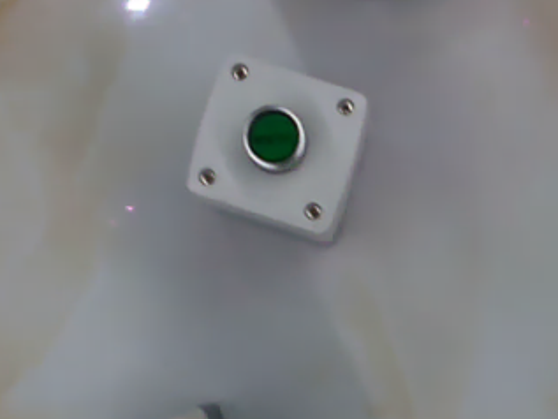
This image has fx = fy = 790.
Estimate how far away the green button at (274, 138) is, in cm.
36.3
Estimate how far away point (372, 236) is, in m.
0.451
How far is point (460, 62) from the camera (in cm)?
45.5
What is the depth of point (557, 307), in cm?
44.9
